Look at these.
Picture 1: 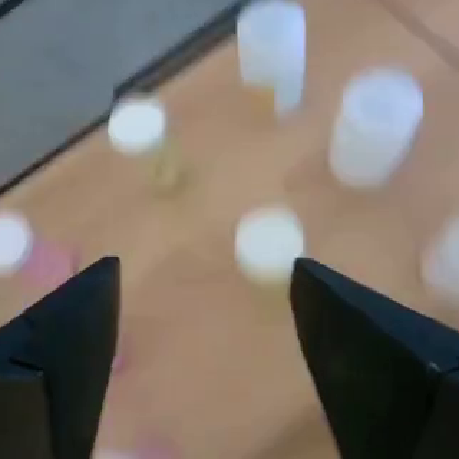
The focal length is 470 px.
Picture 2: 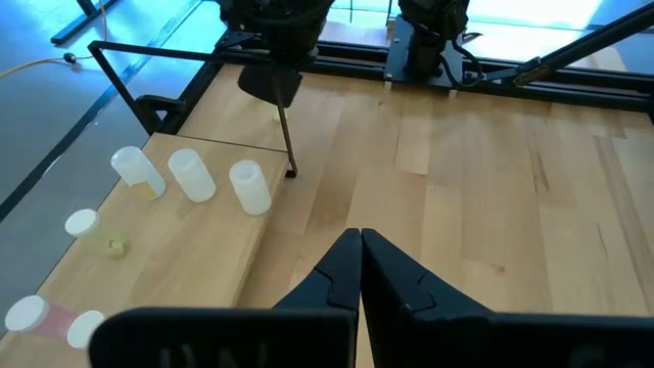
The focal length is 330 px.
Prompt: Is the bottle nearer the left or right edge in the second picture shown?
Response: left

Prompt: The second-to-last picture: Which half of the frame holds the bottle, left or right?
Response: right

